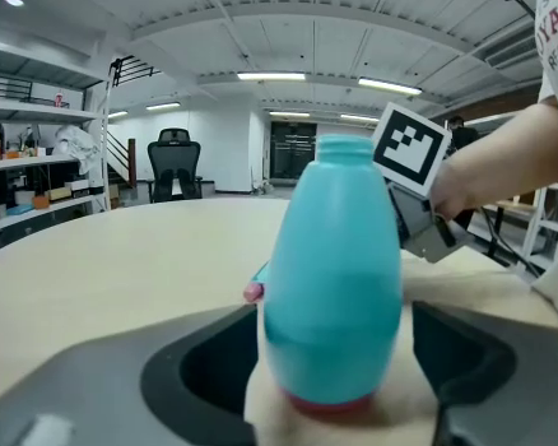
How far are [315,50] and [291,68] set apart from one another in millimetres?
852

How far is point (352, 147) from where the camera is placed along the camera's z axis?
0.09 m

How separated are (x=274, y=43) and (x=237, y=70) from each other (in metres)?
1.34

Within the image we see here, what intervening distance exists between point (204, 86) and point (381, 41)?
3.88 meters

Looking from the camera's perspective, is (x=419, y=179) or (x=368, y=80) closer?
(x=419, y=179)

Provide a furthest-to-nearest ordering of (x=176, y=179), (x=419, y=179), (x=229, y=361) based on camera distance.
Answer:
(x=176, y=179)
(x=419, y=179)
(x=229, y=361)

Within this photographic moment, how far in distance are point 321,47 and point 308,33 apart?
1.351 ft

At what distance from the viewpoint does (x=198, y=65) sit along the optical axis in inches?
128.32

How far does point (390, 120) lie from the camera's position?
128 millimetres

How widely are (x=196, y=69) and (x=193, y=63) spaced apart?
29.3 centimetres

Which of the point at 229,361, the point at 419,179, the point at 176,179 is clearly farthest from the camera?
the point at 176,179

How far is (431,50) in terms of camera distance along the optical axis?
1611mm

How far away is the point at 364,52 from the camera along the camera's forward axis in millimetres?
2260

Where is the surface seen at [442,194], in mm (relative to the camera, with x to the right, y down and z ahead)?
(162, -28, 146)

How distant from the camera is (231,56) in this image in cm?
292.5

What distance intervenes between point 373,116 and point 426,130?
19.399 ft

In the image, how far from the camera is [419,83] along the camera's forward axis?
8.744 feet

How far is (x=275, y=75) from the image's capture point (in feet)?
9.47

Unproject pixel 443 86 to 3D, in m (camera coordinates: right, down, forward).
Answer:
(3.167, -2.859, 2.384)

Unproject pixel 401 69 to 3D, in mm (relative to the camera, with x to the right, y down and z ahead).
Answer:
(2065, -2865, 2395)

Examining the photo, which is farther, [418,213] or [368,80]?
[368,80]

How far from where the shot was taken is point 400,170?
130 millimetres
